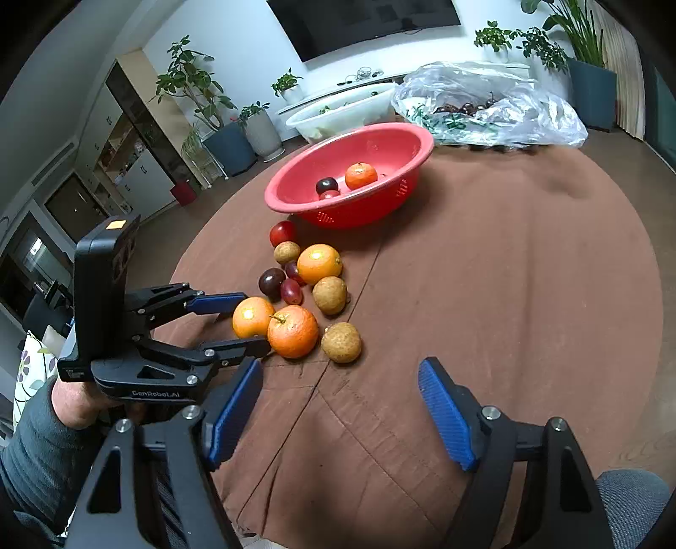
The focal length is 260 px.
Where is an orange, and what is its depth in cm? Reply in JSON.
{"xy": [292, 330], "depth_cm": 17.4}
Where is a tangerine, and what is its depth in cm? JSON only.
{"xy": [252, 315], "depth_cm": 19.2}
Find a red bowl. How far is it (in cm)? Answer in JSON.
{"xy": [395, 147], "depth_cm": 28.1}
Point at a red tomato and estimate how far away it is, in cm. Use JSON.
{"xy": [282, 231], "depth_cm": 26.3}
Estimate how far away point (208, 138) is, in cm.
196.3
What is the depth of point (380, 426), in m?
0.136
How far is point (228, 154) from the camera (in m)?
2.104
